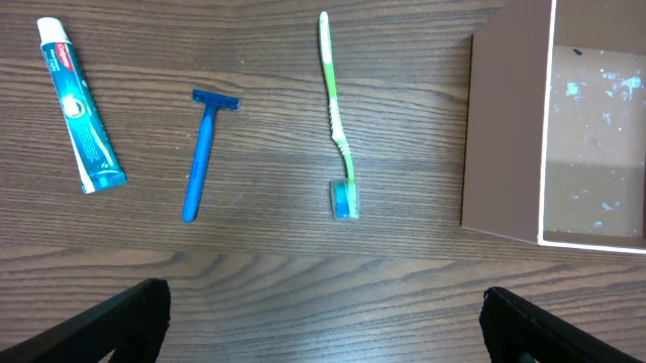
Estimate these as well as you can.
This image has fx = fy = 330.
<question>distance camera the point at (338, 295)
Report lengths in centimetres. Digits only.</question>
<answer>29.2</answer>
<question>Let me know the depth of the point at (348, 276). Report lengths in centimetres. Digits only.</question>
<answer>29.3</answer>
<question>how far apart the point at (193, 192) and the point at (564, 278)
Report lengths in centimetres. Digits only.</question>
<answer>35.2</answer>
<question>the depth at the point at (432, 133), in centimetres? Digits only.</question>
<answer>30.3</answer>
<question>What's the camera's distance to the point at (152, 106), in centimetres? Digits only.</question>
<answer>28.5</answer>
